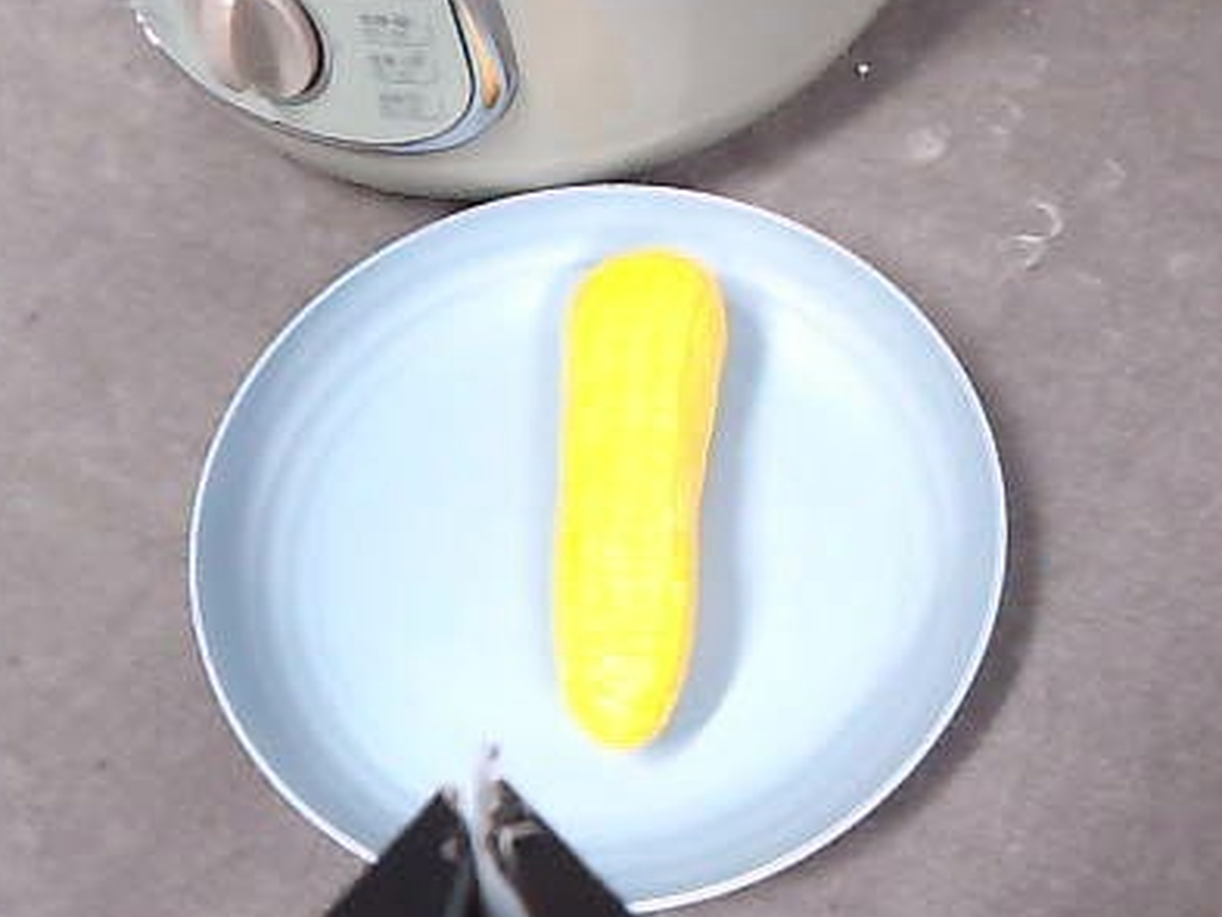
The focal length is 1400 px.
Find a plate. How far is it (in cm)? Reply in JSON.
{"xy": [365, 561], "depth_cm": 36.6}
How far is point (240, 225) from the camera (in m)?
0.434
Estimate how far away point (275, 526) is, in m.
0.369
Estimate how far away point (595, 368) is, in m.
0.343
